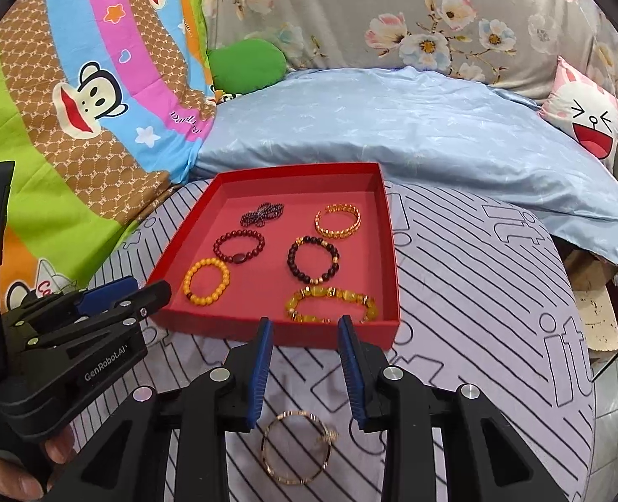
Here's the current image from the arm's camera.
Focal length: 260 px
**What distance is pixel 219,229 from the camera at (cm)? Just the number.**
35

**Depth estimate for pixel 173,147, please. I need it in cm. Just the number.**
50

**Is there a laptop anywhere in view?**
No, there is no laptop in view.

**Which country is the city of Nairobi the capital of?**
Nairobi is the capital of Kenya.

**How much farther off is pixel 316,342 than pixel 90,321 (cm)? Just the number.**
11

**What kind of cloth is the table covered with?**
A pale grey cloth with dark line patterns

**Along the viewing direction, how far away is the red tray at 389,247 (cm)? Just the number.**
24

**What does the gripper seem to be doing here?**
It seems to be picking up or sorting pieces of jewelry.

